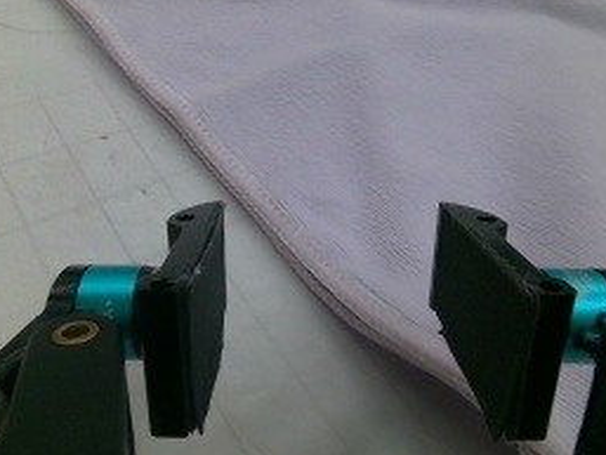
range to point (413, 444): 12.2 centimeters.
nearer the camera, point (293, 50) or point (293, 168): Point (293, 168).
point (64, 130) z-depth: 15.6 centimeters.
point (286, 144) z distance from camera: 17.5 centimeters.
